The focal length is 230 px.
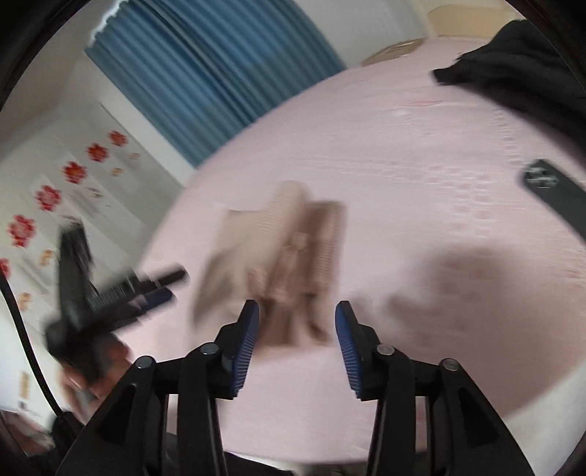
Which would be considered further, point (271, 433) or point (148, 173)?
point (148, 173)

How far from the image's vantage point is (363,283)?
8.34 inches

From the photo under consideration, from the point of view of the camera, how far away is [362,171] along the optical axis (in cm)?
32.6

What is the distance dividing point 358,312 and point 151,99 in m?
2.583

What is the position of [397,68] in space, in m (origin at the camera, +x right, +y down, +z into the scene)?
(0.399, -0.714, 0.607)

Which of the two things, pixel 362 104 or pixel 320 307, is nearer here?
pixel 320 307

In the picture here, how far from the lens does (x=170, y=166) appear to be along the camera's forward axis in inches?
86.98

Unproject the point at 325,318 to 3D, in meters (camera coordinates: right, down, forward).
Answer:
(0.028, 0.067, 0.212)

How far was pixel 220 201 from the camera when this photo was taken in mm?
649

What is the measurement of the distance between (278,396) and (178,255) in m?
0.545

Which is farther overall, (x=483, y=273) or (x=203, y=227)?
(x=203, y=227)

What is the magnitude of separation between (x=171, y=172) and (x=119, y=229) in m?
1.074

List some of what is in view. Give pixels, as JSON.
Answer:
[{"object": "garment", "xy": [286, 252]}]

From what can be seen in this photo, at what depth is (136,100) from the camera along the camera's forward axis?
151.1 cm

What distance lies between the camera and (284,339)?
0.220 meters

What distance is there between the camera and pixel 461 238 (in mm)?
171

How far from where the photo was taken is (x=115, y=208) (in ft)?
4.908

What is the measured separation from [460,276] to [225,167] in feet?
3.262
